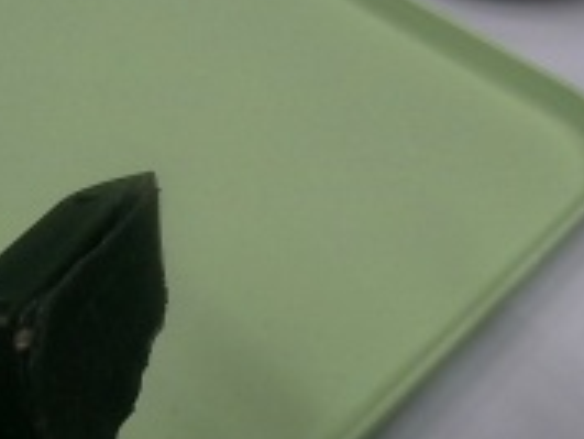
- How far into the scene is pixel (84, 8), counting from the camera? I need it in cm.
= 28.1
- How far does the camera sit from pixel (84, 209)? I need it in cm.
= 8.3
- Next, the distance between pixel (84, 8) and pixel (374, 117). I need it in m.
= 0.124
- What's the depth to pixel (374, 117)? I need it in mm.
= 241
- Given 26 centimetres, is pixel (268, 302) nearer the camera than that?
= yes
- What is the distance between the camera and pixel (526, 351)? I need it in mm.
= 184
